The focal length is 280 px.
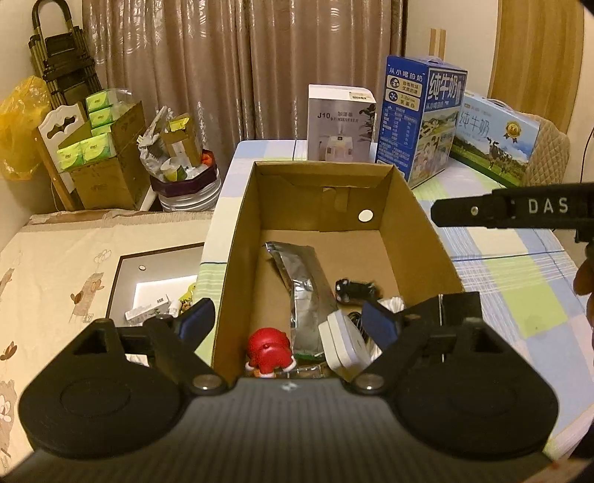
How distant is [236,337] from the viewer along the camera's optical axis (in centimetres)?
24.7

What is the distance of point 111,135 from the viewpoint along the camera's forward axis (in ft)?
2.63

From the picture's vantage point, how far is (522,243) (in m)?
0.43

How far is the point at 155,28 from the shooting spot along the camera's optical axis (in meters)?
1.09

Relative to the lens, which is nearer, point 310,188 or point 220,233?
point 310,188

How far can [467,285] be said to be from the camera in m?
0.37

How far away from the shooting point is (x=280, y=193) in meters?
0.42

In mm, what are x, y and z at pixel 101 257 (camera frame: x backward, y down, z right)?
(-789, 78, -644)

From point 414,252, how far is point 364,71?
54.24 inches

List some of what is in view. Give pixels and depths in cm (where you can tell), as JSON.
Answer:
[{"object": "red figurine", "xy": [268, 351], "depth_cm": 24.5}, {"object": "dark toy car", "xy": [353, 292], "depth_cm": 33.0}, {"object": "checked counter", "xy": [520, 282], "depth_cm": 36.2}, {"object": "open cardboard box", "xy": [238, 260]}, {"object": "silver foil pouch", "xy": [303, 282], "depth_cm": 31.0}, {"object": "white adapter", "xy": [343, 347], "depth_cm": 22.6}]

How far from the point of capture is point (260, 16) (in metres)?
1.10

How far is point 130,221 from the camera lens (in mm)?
924

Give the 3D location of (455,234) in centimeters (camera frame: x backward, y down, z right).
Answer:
(-45.9, 0.1, 31.7)

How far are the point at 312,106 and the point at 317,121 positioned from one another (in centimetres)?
3.4

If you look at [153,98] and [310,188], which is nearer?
[310,188]

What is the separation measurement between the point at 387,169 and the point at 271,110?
1.28m

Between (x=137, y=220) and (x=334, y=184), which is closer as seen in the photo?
(x=334, y=184)

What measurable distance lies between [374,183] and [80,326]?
818mm
